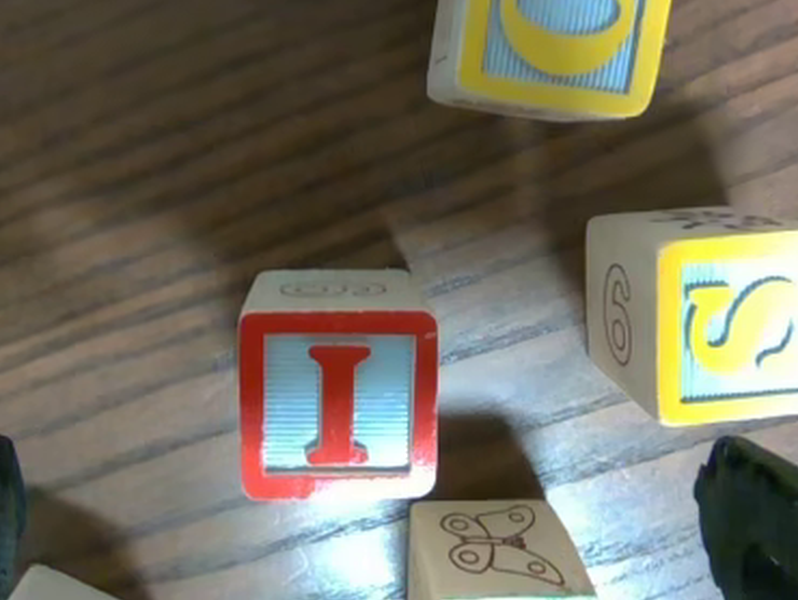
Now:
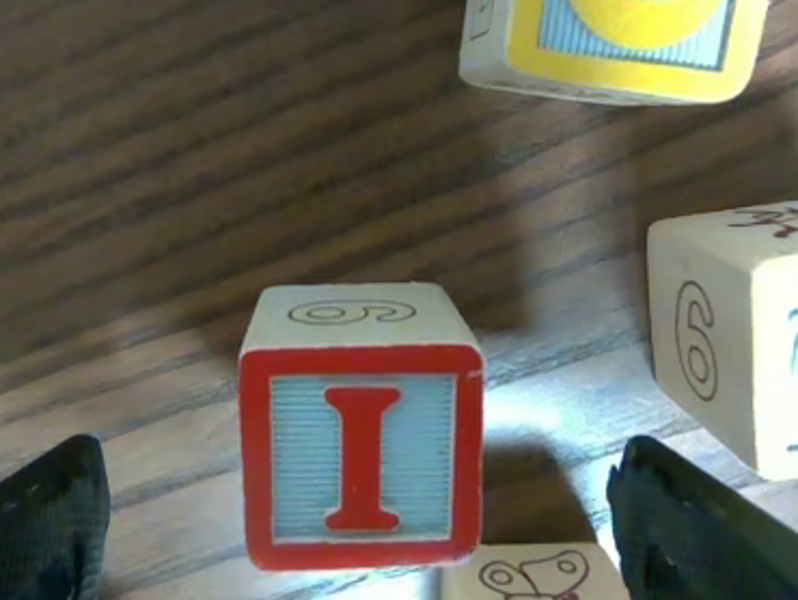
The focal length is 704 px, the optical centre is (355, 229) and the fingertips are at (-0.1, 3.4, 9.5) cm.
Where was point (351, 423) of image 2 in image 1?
[329, 375]
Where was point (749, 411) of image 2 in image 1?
[653, 369]
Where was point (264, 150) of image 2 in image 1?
[262, 154]
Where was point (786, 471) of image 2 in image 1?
[679, 419]
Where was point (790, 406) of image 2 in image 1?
[684, 365]
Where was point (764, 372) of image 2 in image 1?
[665, 335]
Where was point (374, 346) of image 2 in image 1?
[350, 311]
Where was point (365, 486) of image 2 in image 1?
[341, 426]
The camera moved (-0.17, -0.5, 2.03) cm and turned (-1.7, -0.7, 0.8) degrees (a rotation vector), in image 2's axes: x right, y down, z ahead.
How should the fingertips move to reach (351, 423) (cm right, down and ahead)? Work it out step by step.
In image 1: (329, 375)
Lens distortion: small
Corrected for the turn = (329, 375) rotated by (1.7, 0.7, -0.8) degrees = (340, 354)
Shift in y = 354 - 423 = -69 px
Pixels from centre = 354 - 229 = 125 px
Depth = (focal length * move down - pixels from centre * move ahead) / shift = (704 * (-0.5) - 125 * 2.03) / (-69) = (-352 - 253.75) / (-69) = -605.75 / (-69) = 8.8 cm
Right of the camera = (x - centre x) * depth / focal length = (351 - 355) * 8.8 / 704 = -0.1 cm
Down from the camera = (y - centre y) * depth / focal length = (423 - 229) * 8.8 / 704 = 2.4 cm
From the fingertips = (right, down, depth) - fingertips = (-0.1, 2.4, 8.8) - (-0.1, 3.4, 9.5) = (0.0, -1.0, -0.7) cm
Would the fingertips close on that exact spot? maybe
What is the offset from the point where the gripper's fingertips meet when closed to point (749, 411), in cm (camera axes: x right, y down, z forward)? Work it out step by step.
In image 1: (653, 369)
Lens distortion: small
Corrected for the turn = (653, 369) rotated by (1.7, 0.7, -0.8) degrees = (663, 344)
Shift in x = 663 - 749 = -86 px
Pixels from centre = 663 - 355 = 308 px
Depth = (focal length * move right - pixels from centre * move ahead) / shift = (704 * (-0.17) - 308 * 2.03) / (-86) = (-119.68 - 625.24) / (-86) = -744.92 / (-86) = 8.7 cm
Right of the camera = (x - centre x) * depth / focal length = (749 - 355) * 8.7 / 704 = 4.9 cm
Down from the camera = (y - centre y) * depth / focal length = (411 - 229) * 8.7 / 704 = 2.2 cm
From the fingertips = (right, down, depth) - fingertips = (4.9, 2.2, 8.7) - (-0.1, 3.4, 9.5) = (5.0, -1.2, -0.8) cm
Would the fingertips close on that exact spot? maybe
